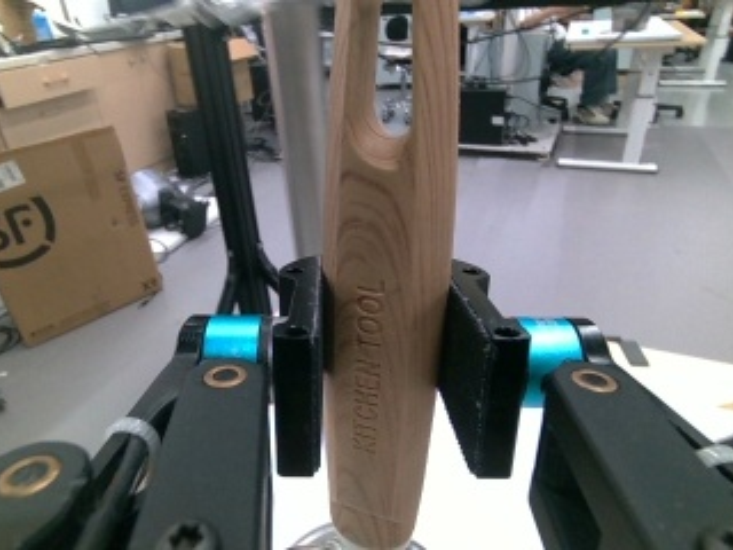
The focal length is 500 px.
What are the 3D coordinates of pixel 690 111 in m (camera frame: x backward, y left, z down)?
(-3.795, -2.364, -1.199)

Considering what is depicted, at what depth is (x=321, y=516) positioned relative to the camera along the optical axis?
42.5cm

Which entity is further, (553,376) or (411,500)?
(411,500)

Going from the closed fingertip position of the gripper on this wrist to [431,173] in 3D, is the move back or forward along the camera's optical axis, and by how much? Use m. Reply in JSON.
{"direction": "back", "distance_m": 0.030}

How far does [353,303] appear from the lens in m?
0.093

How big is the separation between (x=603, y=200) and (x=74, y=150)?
2320 mm

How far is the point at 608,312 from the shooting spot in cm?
174.0

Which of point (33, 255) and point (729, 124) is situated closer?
point (33, 255)

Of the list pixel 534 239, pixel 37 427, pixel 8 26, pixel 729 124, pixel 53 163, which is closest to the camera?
pixel 37 427

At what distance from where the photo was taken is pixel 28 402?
143.9cm

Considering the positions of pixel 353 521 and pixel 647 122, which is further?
pixel 647 122

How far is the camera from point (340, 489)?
0.380 feet

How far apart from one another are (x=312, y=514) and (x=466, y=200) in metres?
2.321

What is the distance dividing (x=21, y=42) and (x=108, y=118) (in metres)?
0.543

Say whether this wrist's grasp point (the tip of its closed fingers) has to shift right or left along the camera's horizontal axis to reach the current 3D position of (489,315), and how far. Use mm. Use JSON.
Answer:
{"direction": "right", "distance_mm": 19}

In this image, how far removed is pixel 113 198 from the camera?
1.700m

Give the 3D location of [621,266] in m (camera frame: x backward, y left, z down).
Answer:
(-1.982, -0.979, -0.030)

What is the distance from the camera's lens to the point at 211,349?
8.1cm

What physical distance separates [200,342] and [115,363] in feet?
5.684

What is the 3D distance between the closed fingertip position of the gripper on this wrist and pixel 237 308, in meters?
1.479

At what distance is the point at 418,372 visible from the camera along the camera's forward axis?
0.096 meters

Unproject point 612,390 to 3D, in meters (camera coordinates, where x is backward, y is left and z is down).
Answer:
(-0.071, -0.034, 0.016)

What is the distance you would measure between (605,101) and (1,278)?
154.19 inches

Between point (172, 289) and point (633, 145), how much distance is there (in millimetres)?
2496

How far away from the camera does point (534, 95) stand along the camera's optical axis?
126.53 inches

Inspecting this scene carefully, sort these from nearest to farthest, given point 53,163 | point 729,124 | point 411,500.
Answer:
point 411,500 < point 53,163 < point 729,124

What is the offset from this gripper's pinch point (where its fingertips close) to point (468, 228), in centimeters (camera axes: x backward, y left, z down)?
(-221.5, -46.3, -22.3)
